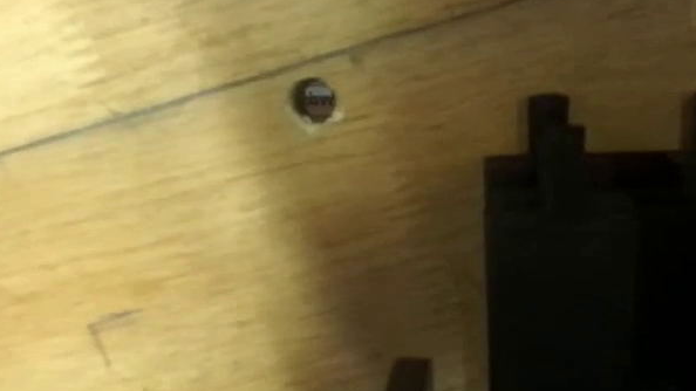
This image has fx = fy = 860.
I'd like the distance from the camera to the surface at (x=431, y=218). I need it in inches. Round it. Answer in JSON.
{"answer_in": 7}
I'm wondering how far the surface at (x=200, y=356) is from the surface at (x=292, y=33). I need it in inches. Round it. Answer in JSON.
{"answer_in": 3}
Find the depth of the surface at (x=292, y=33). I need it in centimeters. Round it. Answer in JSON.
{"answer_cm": 18}
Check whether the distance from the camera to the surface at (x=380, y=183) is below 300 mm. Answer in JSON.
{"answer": true}
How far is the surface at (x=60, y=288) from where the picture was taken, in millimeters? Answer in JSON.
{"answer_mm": 198}
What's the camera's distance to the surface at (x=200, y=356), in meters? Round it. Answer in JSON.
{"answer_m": 0.20}
